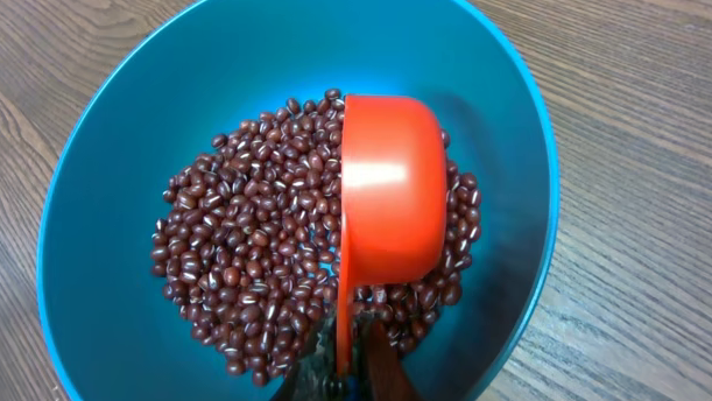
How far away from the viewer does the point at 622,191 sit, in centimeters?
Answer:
18.7 cm
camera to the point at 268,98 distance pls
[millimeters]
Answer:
189 mm
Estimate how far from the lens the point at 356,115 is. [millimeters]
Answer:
108 mm
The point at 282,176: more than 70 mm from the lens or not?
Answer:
yes
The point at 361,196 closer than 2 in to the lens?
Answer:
no
